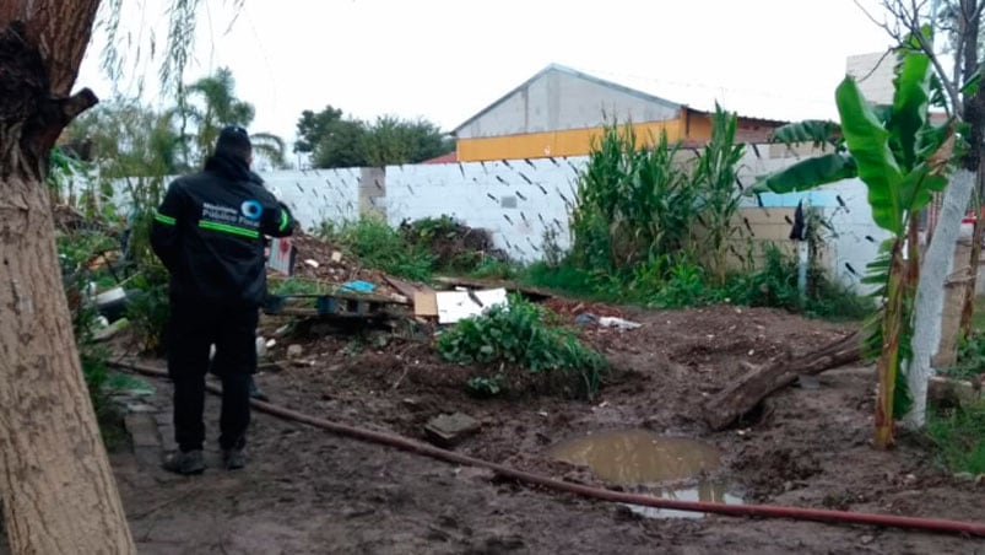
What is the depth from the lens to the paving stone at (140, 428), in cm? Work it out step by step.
Edge pixels: (124, 416), (160, 446)
Actual span parallel to the image plane: about 29.4 cm
Span in pixels = sqrt((160 - 124)^2 + (446 - 416)^2) = 47 px
Focal length: about 830 px
Distance from the camera = focal length * actual span / span in pixels = 830 * 29.4 / 47 = 519.2 cm
